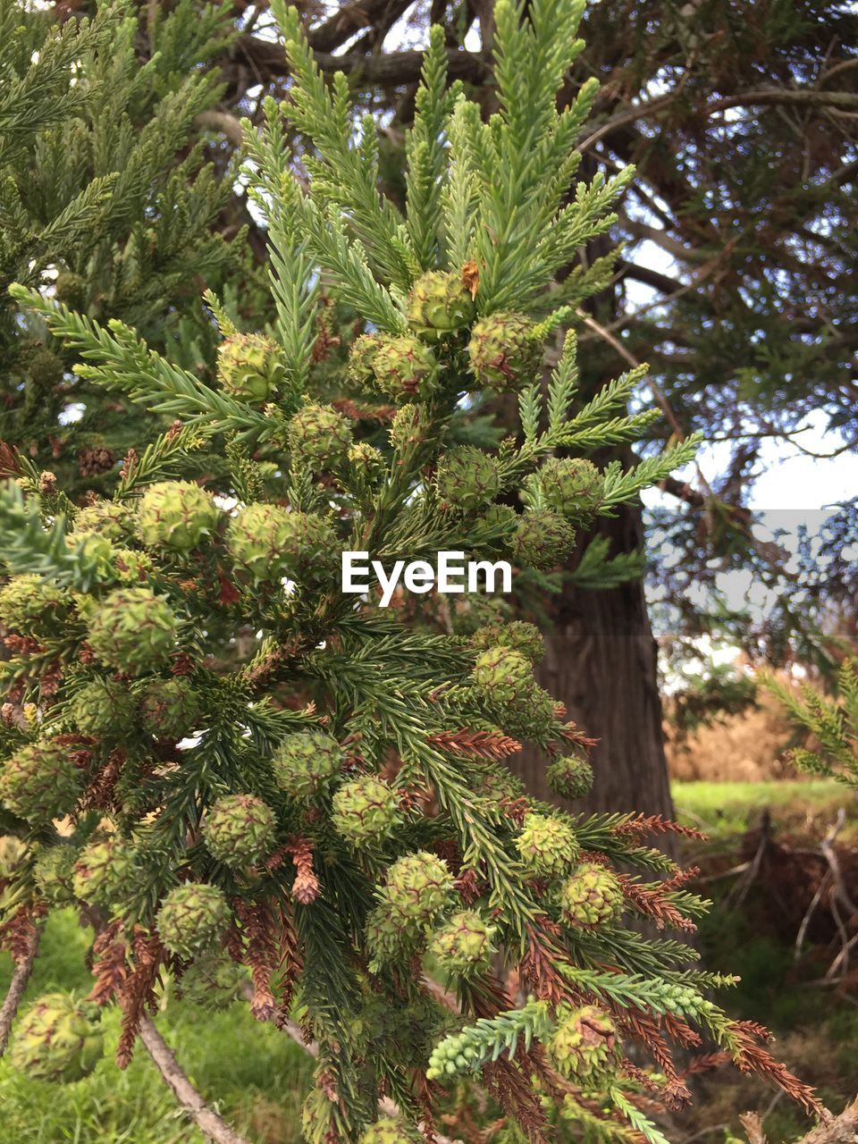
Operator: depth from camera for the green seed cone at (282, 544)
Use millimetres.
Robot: Around 306 millimetres.
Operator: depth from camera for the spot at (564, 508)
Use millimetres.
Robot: Around 325 millimetres.
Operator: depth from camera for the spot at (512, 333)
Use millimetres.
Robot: Around 300 millimetres.
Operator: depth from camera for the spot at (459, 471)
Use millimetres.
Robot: Around 319 millimetres.
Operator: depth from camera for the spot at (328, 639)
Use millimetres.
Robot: Around 340 millimetres.
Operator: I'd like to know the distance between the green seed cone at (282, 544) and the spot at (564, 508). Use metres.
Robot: Around 0.068 metres.
